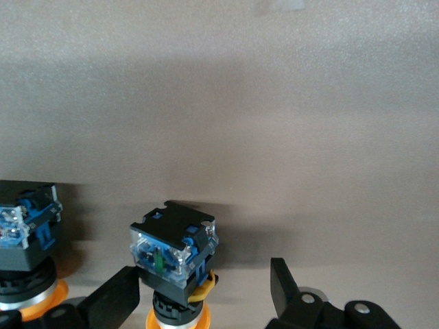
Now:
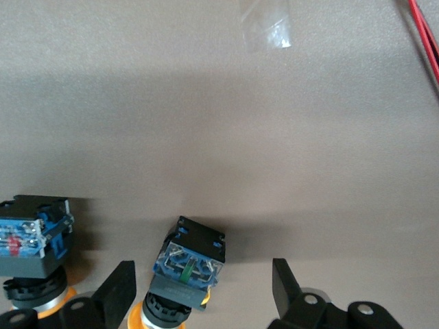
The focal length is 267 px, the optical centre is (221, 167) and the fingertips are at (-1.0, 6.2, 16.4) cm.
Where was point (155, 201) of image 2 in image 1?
[151, 188]
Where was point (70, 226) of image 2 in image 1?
[58, 214]
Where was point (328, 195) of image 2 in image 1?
[332, 194]
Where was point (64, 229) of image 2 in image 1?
[51, 218]
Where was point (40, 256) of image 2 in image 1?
[22, 247]
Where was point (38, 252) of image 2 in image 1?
[20, 242]
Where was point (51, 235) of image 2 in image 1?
[36, 224]
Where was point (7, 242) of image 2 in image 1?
out of view
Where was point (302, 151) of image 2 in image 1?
[303, 148]
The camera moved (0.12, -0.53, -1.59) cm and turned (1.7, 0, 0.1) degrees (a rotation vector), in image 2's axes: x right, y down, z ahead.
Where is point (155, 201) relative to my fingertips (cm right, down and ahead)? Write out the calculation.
Same point in image 1: (151, 188)
Lens distortion: small
With the camera's turn undone = (151, 188) rotated by (-1.7, 0, -0.1) degrees = (151, 196)
Parallax in y = 196 - 201 = -5 px, too small to triangulate
Estimated depth ≈ 16.5 cm
Right of the camera = (x - centre x) × depth / focal length = (155 - 221) × 16.5 / 267 = -4.1 cm
Down from the camera = (y - centre y) × depth / focal length = (201 - 167) × 16.5 / 267 = 2.1 cm
Offset = (right, down, depth) - fingertips = (-4.1, 2.1, 16.5) - (-1.0, 6.2, 16.4) = (-3.1, -4.1, 0.1) cm
Would the fingertips close on that exact spot? no
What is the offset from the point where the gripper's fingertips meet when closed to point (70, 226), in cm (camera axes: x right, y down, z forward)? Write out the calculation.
Same point in image 1: (58, 214)
Lens distortion: small
With the camera's turn undone = (58, 214) rotated by (-1.7, 0, -0.1) degrees = (57, 222)
Parallax in x = 57 - 70 = -13 px
Pixels from centre = 57 - 221 = -164 px
Depth = (focal length × move right - pixels from centre × move ahead) / parallax = (267 × 0.12 - (-164) × (-1.59)) / (-13) = (32.04 - 260.76) / (-13) = -228.72 / (-13) = 17.6 cm
Right of the camera = (x - centre x) × depth / focal length = (70 - 221) × 17.6 / 267 = -10.0 cm
Down from the camera = (y - centre y) × depth / focal length = (226 - 167) × 17.6 / 267 = 3.9 cm
Offset = (right, down, depth) - fingertips = (-10.0, 3.9, 17.6) - (-1.0, 6.2, 16.4) = (-9.0, -2.3, 1.2) cm
Would the fingertips close on that exact spot? no
